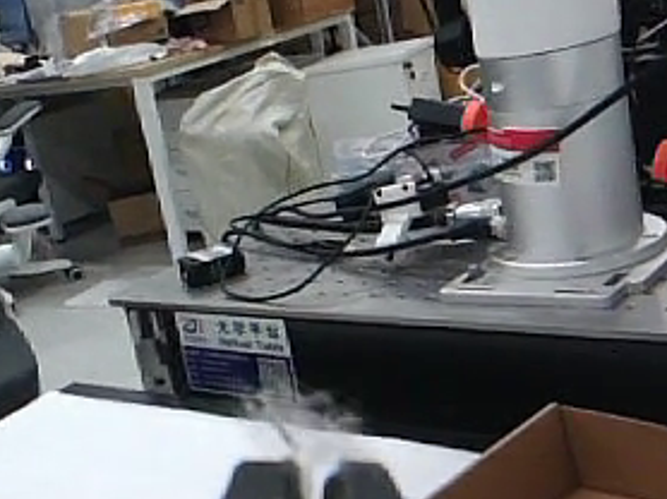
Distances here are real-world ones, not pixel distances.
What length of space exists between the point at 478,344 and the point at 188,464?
21.0 centimetres

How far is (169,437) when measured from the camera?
32.95 inches

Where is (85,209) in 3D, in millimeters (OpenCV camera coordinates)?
(-929, -148, 4367)

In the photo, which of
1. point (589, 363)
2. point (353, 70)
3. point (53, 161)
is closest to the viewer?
point (589, 363)

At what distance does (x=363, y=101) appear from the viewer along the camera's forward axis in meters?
3.418

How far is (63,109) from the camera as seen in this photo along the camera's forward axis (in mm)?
4287

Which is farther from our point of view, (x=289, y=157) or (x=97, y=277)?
(x=97, y=277)

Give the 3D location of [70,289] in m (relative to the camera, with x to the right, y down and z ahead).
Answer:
(-0.873, 0.132, 3.877)

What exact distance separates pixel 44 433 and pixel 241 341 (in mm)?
166

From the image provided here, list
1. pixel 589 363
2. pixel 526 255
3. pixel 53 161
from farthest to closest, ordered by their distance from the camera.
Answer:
pixel 53 161
pixel 526 255
pixel 589 363

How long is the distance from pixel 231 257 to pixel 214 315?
74 mm

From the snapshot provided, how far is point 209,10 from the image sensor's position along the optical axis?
3.687m

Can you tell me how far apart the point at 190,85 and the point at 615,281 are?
10.125 feet

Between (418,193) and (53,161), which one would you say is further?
(53,161)

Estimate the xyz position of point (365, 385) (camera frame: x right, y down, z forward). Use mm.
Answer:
(24, 99, 859)

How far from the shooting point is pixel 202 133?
9.966 feet

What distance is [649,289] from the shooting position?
2.537ft

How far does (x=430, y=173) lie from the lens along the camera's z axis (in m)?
0.944

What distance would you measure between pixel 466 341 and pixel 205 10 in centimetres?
304.8

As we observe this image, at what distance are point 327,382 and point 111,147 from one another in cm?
355.7

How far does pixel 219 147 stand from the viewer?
303.1 cm

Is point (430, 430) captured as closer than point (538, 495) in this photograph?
No

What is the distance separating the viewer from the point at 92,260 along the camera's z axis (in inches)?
165.05
